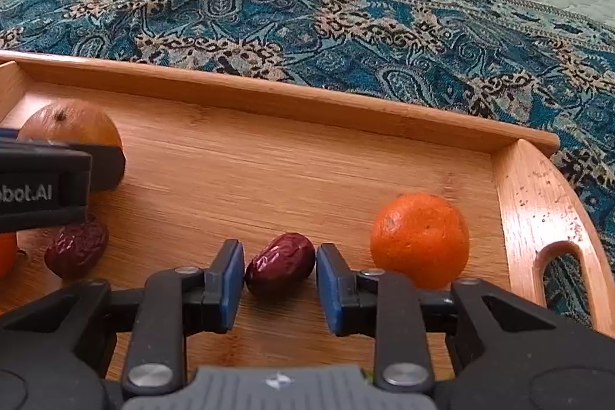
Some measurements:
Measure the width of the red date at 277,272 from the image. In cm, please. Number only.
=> 2.0
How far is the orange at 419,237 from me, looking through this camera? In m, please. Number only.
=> 0.155
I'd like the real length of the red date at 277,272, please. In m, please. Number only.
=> 0.030
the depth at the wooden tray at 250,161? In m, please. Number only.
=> 0.223
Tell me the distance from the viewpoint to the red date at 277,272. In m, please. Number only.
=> 0.160
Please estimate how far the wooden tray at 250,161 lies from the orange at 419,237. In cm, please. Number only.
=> 9.9
